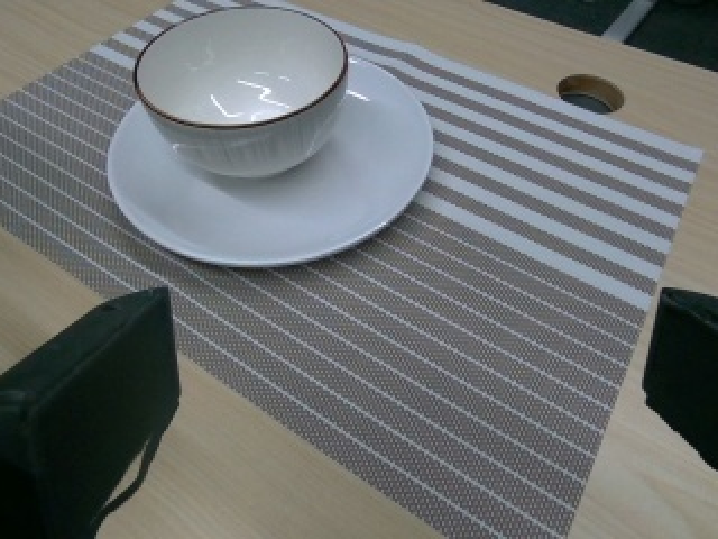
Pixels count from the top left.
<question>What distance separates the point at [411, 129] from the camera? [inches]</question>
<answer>~12.5 in</answer>
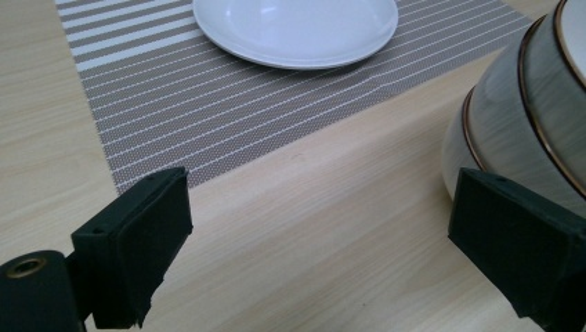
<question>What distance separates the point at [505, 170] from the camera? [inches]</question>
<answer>~5.4 in</answer>
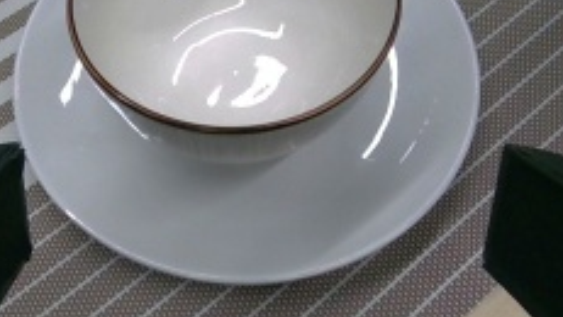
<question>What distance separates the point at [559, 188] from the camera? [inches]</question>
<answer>~3.3 in</answer>
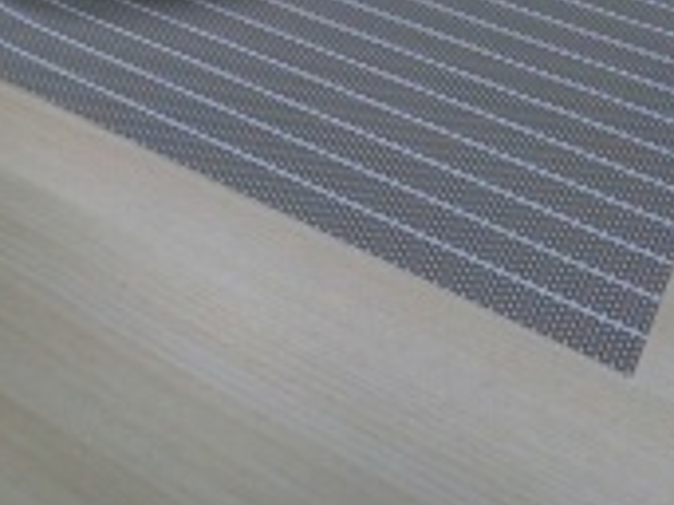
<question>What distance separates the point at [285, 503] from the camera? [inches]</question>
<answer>~7.8 in</answer>
